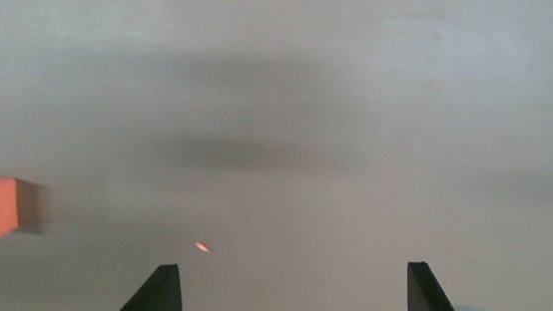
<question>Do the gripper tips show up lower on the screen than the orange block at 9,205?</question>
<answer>Yes.</answer>
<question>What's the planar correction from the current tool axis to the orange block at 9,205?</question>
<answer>Move 13.5 inches to the left and 2.4 inches down.</answer>
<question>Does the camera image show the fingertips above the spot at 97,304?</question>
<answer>Yes.</answer>
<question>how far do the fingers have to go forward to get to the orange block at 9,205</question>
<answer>The orange block at 9,205: 10.8 inches.</answer>
